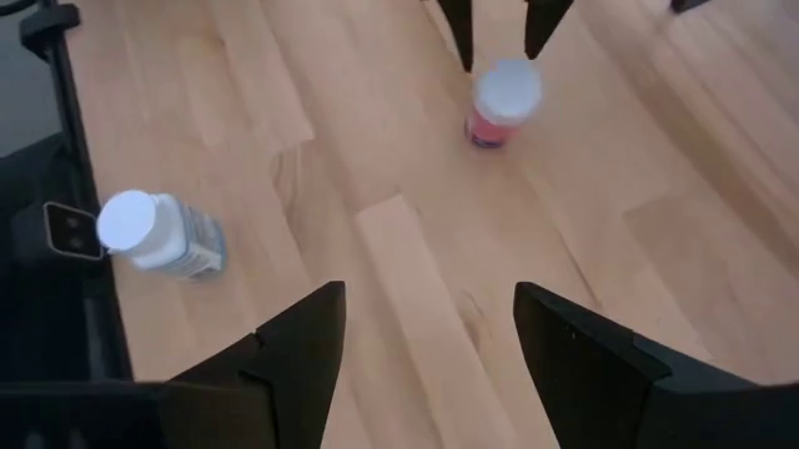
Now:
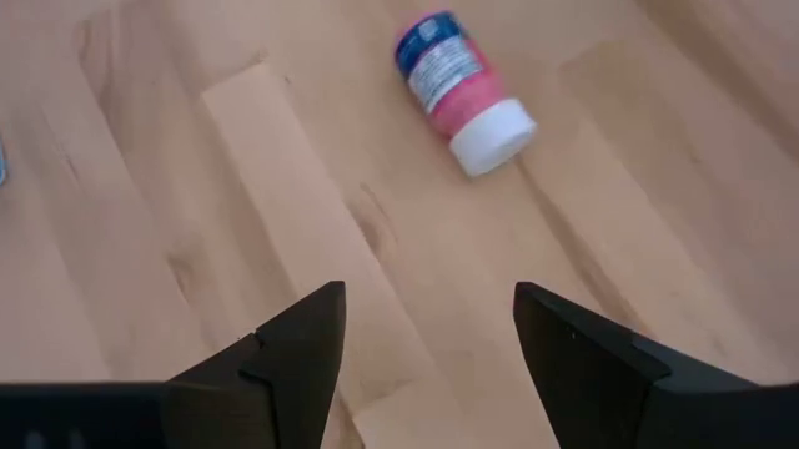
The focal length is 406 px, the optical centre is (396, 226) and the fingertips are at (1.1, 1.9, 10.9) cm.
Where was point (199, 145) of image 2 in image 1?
[353, 251]
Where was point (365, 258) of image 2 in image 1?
[468, 351]
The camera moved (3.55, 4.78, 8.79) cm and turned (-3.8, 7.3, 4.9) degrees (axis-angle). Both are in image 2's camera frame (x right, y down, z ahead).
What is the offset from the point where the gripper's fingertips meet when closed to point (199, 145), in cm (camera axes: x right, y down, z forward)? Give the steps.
Same point in image 1: (353, 251)
Lens distortion: small
Corrected for the turn = (353, 251) rotated by (3.8, -7.3, -4.9) degrees = (301, 230)
Disparity in x = 301 - 199 = 102 px
Pixels from centre = 301 - 396 = -95 px
Depth = (focal length * move right - pixels from centre * move ahead) / disparity = (406 * 3.55 - (-95) * 8.79) / 102 = (1441.3 - (-835.05)) / 102 = 2276.35 / 102 = 22.3 cm
Right of the camera = (x - centre x) * depth / focal length = (199 - 396) * 22.3 / 406 = -10.8 cm
Down from the camera = (y - centre y) * depth / focal length = (145 - 226) * 22.3 / 406 = -4.4 cm
Offset = (right, down, depth) - fingertips = (-10.8, -4.4, 22.3) - (1.1, 1.9, 10.9) = (-11.9, -6.3, 11.4) cm
Between the fingers? no
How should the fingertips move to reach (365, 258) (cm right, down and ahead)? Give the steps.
Same point in image 1: (468, 351)
Lens distortion: small
Corrected for the turn = (468, 351) rotated by (3.8, -7.3, -4.9) degrees = (424, 316)
Disparity in x = 424 - 365 = 59 px
Pixels from centre = 424 - 396 = 28 px
Depth = (focal length * move right - pixels from centre * move ahead) / disparity = (406 * 3.55 - 28 * 8.79) / 59 = (1441.3 - 246.12) / 59 = 1195.18 / 59 = 20.3 cm
Right of the camera = (x - centre x) * depth / focal length = (365 - 396) * 20.3 / 406 = -1.6 cm
Down from the camera = (y - centre y) * depth / focal length = (258 - 226) * 20.3 / 406 = 1.6 cm
Offset = (right, down, depth) - fingertips = (-1.6, 1.6, 20.3) - (1.1, 1.9, 10.9) = (-2.7, -0.3, 9.4) cm
Between the fingers? no
